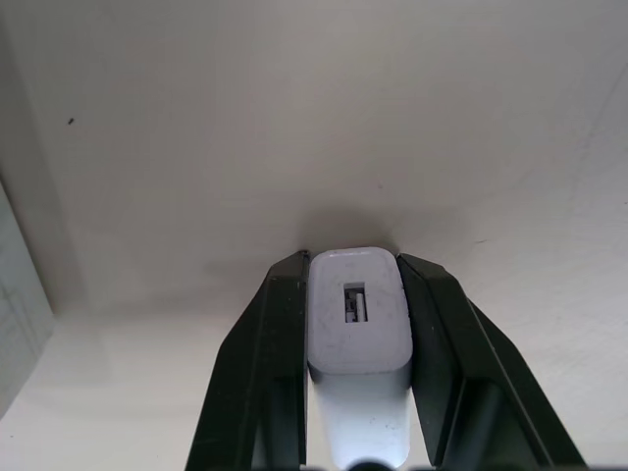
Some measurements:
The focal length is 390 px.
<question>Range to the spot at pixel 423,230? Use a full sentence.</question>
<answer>The spot at pixel 423,230 is at a depth of 9.4 cm.</answer>
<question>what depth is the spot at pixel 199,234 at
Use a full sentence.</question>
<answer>The camera is separated from the spot at pixel 199,234 by 9.4 cm.</answer>
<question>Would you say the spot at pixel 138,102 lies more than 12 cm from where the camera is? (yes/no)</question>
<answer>no</answer>
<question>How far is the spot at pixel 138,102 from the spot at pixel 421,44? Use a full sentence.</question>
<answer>The actual distance between the spot at pixel 138,102 and the spot at pixel 421,44 is close to 5.6 cm.</answer>
